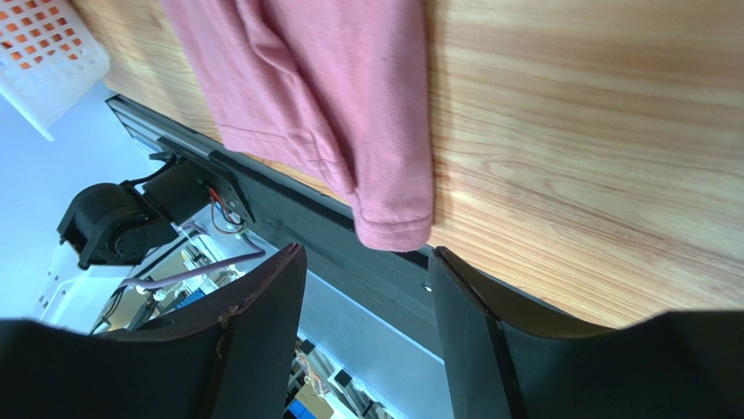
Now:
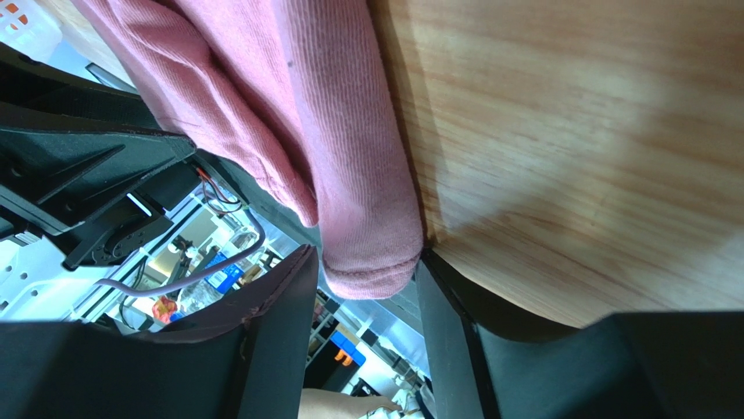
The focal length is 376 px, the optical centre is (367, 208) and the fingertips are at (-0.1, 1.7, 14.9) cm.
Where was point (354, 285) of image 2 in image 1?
[382, 235]
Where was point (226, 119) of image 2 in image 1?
[298, 114]
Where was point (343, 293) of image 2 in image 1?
[372, 243]
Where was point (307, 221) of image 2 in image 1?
[346, 190]
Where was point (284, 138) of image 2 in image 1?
[337, 130]
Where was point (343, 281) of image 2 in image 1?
[374, 231]
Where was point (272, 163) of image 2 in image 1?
[329, 145]
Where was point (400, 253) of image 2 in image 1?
[417, 209]
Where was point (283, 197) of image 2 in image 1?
[332, 172]
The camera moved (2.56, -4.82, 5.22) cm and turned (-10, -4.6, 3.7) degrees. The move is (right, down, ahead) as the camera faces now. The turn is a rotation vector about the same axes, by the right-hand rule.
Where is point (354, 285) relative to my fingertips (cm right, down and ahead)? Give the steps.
In image 1: (382, 235)
Lens distortion: small
Without the rotation = (382, 235) rotated by (10, 4.6, -3.7) degrees = (412, 167)
Parallax in y = 167 - 285 = -118 px
Pixels from centre = 167 - 208 = -41 px
Depth = (focal length * move down - pixels from centre * move ahead) / parallax = (376 * (-4.82) - (-41) * 5.22) / (-118) = (-1812.32 - (-214.02)) / (-118) = -1598.3 / (-118) = 13.5 cm
Right of the camera = (x - centre x) * depth / focal length = (354 - 367) * 13.5 / 376 = -0.5 cm
Down from the camera = (y - centre y) * depth / focal length = (285 - 208) * 13.5 / 376 = 2.8 cm
From the fingertips = (right, down, depth) - fingertips = (-0.5, 2.8, 13.5) - (-0.1, 1.7, 14.9) = (-0.4, 1.1, -1.4) cm
Between the fingers? yes
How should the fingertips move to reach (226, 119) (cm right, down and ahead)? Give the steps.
In image 1: (298, 114)
Lens distortion: small
Without the rotation = (298, 114) rotated by (10, 4.6, -3.7) degrees = (317, 46)
Parallax in x = 317 - 226 = 91 px
Pixels from centre = 317 - 367 = -50 px
Depth = (focal length * move right - pixels from centre * move ahead) / parallax = (376 * 2.56 - (-50) * 5.22) / 91 = (962.56 - (-261)) / 91 = 1223.56 / 91 = 13.4 cm
Right of the camera = (x - centre x) * depth / focal length = (226 - 367) * 13.4 / 376 = -5.0 cm
Down from the camera = (y - centre y) * depth / focal length = (119 - 208) * 13.4 / 376 = -3.2 cm
From the fingertips = (right, down, depth) - fingertips = (-5.0, -3.2, 13.4) - (-0.1, 1.7, 14.9) = (-4.9, -4.9, -1.5) cm
Between the fingers? no
